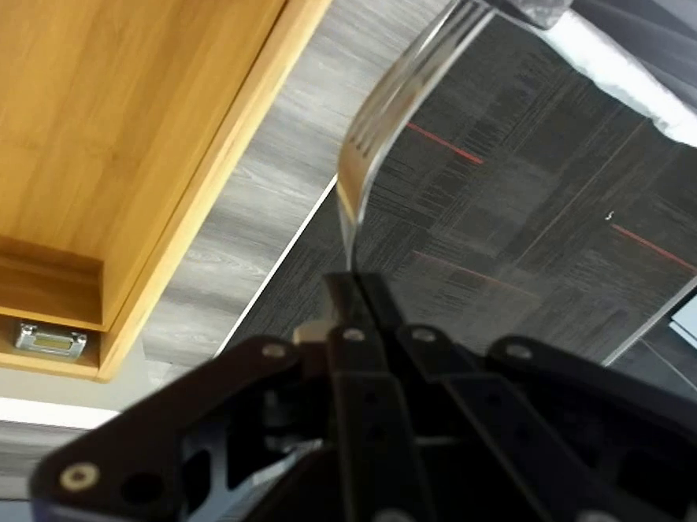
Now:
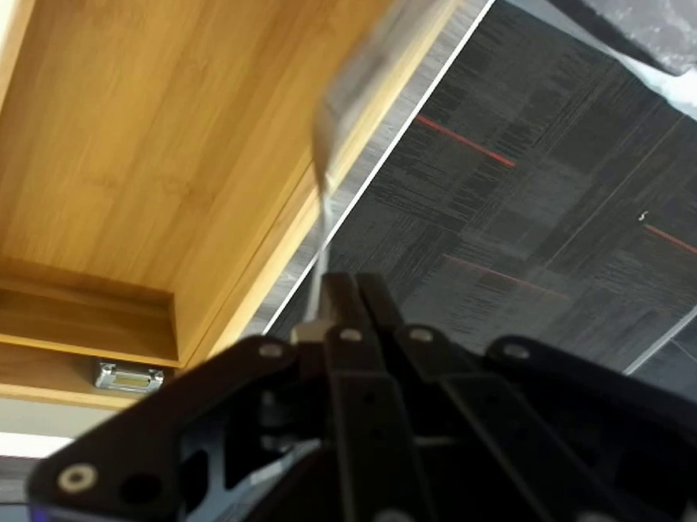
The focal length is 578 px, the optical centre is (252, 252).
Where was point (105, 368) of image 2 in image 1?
[26, 329]
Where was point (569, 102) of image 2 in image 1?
[535, 101]
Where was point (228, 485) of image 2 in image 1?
on the gripper
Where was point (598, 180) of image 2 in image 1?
[565, 179]
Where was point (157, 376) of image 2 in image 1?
[80, 339]
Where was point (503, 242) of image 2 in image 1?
[473, 239]
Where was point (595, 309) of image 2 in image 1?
[564, 307]
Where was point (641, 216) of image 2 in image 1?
[608, 215]
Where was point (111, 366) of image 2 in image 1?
[32, 327]
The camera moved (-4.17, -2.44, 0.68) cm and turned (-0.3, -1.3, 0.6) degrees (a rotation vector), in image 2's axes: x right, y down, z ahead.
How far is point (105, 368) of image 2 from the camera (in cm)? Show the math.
Same point in image 1: (26, 329)
Lens distortion: small
Corrected for the turn = (26, 329) rotated by (0.3, 1.3, -0.6) degrees = (42, 328)
Parallax in x = 42 - 105 = -63 px
Pixels from centre = 42 - 252 = -210 px
Depth = (focal length · move right - pixels from centre · move ahead) / parallax = (578 · (-4.17) - (-210) · 0.68) / (-63) = (-2410.26 - (-142.8)) / (-63) = -2267.46 / (-63) = 36.0 cm
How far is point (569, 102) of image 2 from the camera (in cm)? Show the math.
Same point in image 1: (535, 101)
Lens distortion: small
Corrected for the turn = (535, 101) rotated by (0.3, 1.3, -0.6) degrees = (550, 93)
Parallax in x = 550 - 569 = -19 px
Pixels from centre = 550 - 252 = 298 px
Depth = (focal length · move right - pixels from centre · move ahead) / parallax = (578 · (-4.17) - 298 · 0.68) / (-19) = (-2410.26 - 202.64) / (-19) = -2612.9 / (-19) = 137.5 cm
